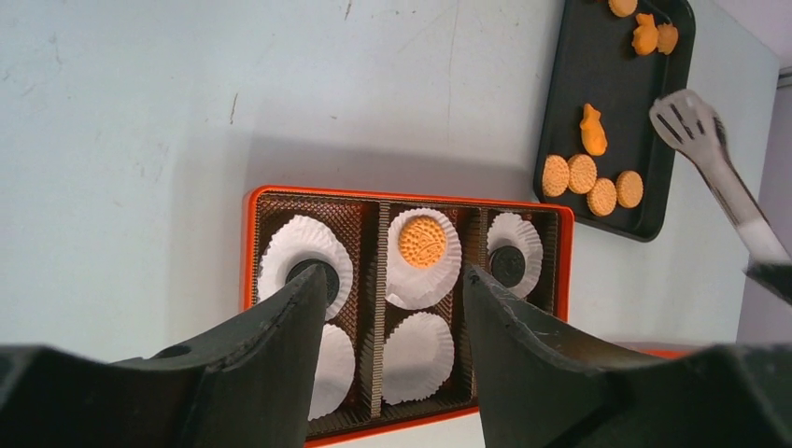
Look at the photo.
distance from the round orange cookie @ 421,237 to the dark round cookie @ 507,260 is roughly 11.0 cm
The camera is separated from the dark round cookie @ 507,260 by 43.2 cm.
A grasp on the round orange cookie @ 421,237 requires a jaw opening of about 4.8 cm.
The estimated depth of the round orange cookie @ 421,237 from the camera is 38.4 cm.
